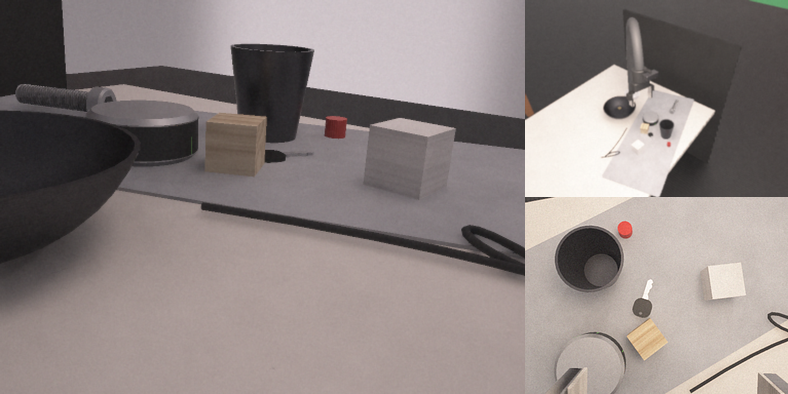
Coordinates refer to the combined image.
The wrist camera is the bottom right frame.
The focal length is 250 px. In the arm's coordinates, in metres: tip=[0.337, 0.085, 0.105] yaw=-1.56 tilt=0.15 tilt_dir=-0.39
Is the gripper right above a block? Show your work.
Block: pixel (647, 338)
Where the gripper would land: (655, 347)
Offset right in the image ≈ -0.011 m
Offset up in the image ≈ 0.010 m
Image right, in the arm's axes = (cos(yaw), sin(yaw)) = (cos(-1.56), sin(-1.56)) = (0.011, -1.000)
Image up, in the arm's axes = (-sin(yaw), cos(yaw)) = (1.000, 0.011)
Move = offset right × image right + offset up × image up = -0.011 × (0.011, -1.000) + 0.010 × (1.000, 0.011) = (0.010, 0.011) m
New position = tip + move = (0.337, 0.085) + (0.010, 0.011) = (0.347, 0.096) m
Distance to move = √(0.010² + 0.011²) = 0.015 m
Lined up (within 0.02 m)? 0.015 < 0.02, so yes
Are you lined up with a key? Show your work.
Key: pixel (643, 303)
Where the gripper would land: (655, 347)
Offset right in the image ≈ -0.016 m
Offset up in the image ≈ 0.055 m
Image right, in the arm's axes = (cos(yaw), sin(yaw)) = (cos(-1.56), sin(-1.56)) = (0.011, -1.000)
Image up, in the arm's axes = (-sin(yaw), cos(yaw)) = (1.000, 0.011)
Move = offset right × image right + offset up × image up = -0.016 × (0.011, -1.000) + 0.055 × (1.000, 0.011) = (0.055, 0.017) m
New position = tip + move = (0.337, 0.085) + (0.055, 0.017) = (0.392, 0.102) m
Distance to move = √(0.055² + 0.017²) = 0.058 m
Lined up (within 0.02 m)? 0.058 ≥ 0.02, so no
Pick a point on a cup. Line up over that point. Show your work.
Cup: pixel (589, 258)
Where the gripper would land: (655, 347)
Offset right in the image ≈ -0.093 m
Offset up in the image ≈ 0.114 m
Image right, in the arm's axes = (cos(yaw), sin(yaw)) = (cos(-1.56), sin(-1.56)) = (0.011, -1.000)
Image up, in the arm's axes = (-sin(yaw), cos(yaw)) = (1.000, 0.011)
Move = offset right × image right + offset up × image up = -0.093 × (0.011, -1.000) + 0.114 × (1.000, 0.011) = (0.113, 0.094) m
New position = tip + move = (0.337, 0.085) + (0.113, 0.094) = (0.450, 0.179) m
Distance to move = √(0.113² + 0.094²) = 0.147 m
Lined up already (within 0.02 m)? 0.147 ≥ 0.02, so no
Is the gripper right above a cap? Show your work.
Cap: pixel (624, 229)
Where the gripper would land: (655, 347)
Offset right in the image ≈ -0.044 m
Offset up in the image ≈ 0.154 m
Image right, in the arm's axes = (cos(yaw), sin(yaw)) = (cos(-1.56), sin(-1.56)) = (0.011, -1.000)
Image up, in the arm's axes = (-sin(yaw), cos(yaw)) = (1.000, 0.011)
Move = offset right × image right + offset up × image up = -0.044 × (0.011, -1.000) + 0.154 × (1.000, 0.011) = (0.154, 0.046) m
New position = tip + move = (0.337, 0.085) + (0.154, 0.046) = (0.491, 0.131) m
Distance to move = √(0.154² + 0.046²) = 0.161 m
Lined up (within 0.02 m)? 0.161 ≥ 0.02, so no
